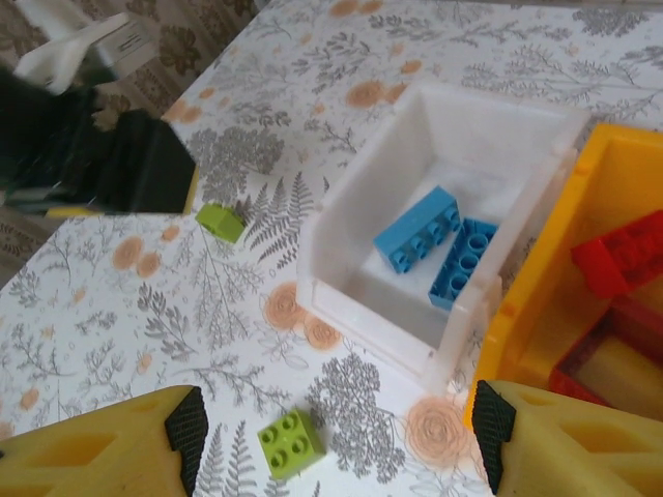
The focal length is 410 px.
<question>If the blue brick located at (422, 228) is towed to the right on screen, is it being pulled toward the red lego located at (623, 259)?</question>
<answer>yes</answer>
<question>If someone pokes the right side of the red lego located at (623, 259) from the camera's perspective, does it slide closer or farther with respect to the blue brick located at (422, 228)?</question>
<answer>closer</answer>
<question>Rotating the picture 90 degrees counterclockwise, which would sit farther right, the green block located at (291, 442) or the blue brick located at (422, 228)?</question>
<answer>the green block</answer>
